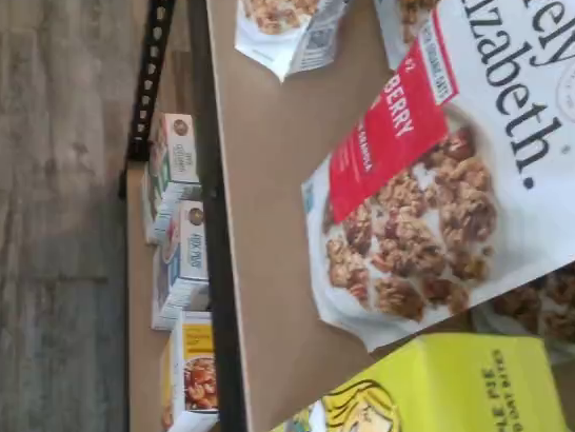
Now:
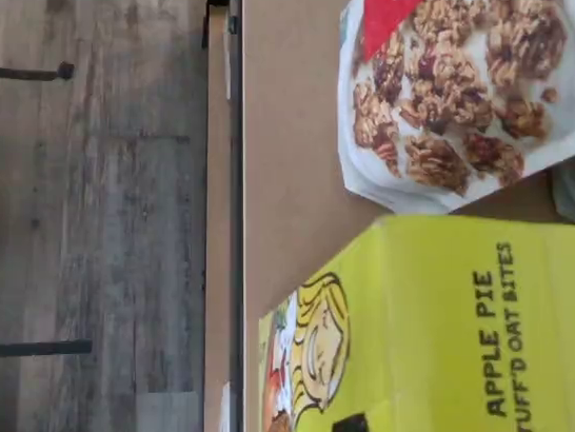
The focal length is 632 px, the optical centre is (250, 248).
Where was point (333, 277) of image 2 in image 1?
[370, 383]
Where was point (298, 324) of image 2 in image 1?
[329, 425]
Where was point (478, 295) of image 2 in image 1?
[487, 384]
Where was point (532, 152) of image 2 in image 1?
[475, 289]
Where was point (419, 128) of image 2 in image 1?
[387, 273]
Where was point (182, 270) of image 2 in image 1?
[103, 411]
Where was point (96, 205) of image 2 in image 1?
[13, 350]
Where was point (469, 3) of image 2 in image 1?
[423, 189]
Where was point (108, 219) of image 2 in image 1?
[26, 363]
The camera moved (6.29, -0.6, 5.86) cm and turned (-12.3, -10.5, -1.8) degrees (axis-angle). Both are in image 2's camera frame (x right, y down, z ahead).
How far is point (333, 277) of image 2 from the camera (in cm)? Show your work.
Match in image 1: (370, 383)
Lens distortion: small
With the camera's turn undone = (370, 383) rotated by (12.3, 10.5, 1.8) degrees = (489, 254)
Shift in x = 489 - 333 = 156 px
Pixels from centre = 489 - 250 = 239 px
Depth = (focal length * move right - pixels from centre * move ahead) / shift = (632 * 6.29 - 239 * 5.86) / 156 = (3975.28 - 1400.54) / 156 = 2574.74 / 156 = 16.5 cm
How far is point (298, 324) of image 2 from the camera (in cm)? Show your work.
Match in image 1: (329, 425)
Lens distortion: small
With the camera's turn undone = (329, 425) rotated by (12.3, 10.5, 1.8) degrees = (442, 293)
Shift in x = 442 - 298 = 144 px
Pixels from centre = 442 - 250 = 192 px
Depth = (focal length * move right - pixels from centre * move ahead) / shift = (632 * 6.29 - 192 * 5.86) / 144 = (3975.28 - 1125.12) / 144 = 2850.16 / 144 = 19.8 cm
